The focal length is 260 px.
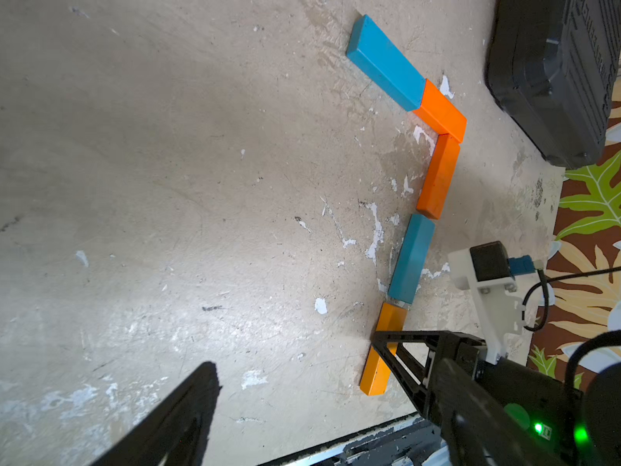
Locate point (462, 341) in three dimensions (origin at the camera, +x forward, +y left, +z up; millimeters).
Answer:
(205, -124, -82)

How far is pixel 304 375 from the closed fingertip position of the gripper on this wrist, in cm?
15.6

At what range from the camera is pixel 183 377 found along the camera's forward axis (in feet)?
0.594

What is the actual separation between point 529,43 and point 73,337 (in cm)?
48.8

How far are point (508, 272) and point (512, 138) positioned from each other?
1.057 ft

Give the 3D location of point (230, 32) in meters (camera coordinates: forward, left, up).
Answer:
(0.169, 0.050, 0.119)

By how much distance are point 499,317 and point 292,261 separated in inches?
6.99

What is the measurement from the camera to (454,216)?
339 mm

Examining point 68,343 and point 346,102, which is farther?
point 346,102

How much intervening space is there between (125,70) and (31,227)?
8.6 centimetres

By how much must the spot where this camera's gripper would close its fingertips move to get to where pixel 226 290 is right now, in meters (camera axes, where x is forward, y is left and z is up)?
(0.093, 0.065, 0.012)

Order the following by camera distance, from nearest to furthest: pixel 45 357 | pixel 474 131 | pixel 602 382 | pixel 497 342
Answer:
1. pixel 602 382
2. pixel 45 357
3. pixel 497 342
4. pixel 474 131

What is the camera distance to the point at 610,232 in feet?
1.852

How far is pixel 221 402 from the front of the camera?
0.648ft

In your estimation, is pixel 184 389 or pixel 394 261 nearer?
pixel 184 389

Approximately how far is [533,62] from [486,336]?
0.305 meters

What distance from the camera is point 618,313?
537 millimetres

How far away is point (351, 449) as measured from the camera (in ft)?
0.919

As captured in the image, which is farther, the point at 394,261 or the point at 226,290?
the point at 394,261

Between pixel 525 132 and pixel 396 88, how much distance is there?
1.182ft

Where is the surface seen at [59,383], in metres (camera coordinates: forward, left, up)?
(0.148, 0.130, -0.074)

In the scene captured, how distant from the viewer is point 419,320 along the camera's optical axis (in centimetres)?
32.3

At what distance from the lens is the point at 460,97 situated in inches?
12.32

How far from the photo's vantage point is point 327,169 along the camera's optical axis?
22.0 centimetres

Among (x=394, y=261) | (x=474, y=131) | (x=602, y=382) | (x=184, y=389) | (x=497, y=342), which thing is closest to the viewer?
(x=184, y=389)

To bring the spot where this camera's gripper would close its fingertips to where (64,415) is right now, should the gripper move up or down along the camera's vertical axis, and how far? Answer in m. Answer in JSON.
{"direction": "down", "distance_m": 0.042}

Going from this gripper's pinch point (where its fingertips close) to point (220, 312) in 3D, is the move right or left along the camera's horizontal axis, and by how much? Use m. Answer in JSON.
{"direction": "left", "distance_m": 0.070}
